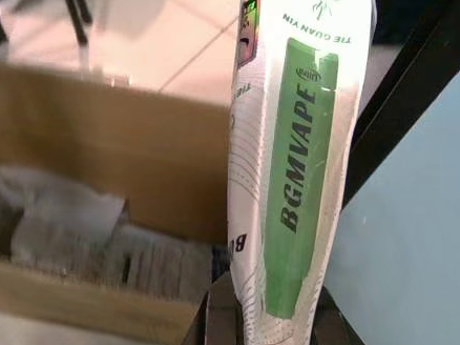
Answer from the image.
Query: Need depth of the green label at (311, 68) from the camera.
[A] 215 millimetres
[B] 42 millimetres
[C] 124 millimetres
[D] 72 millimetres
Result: D
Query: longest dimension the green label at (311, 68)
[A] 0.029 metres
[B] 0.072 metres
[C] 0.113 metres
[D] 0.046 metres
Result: D
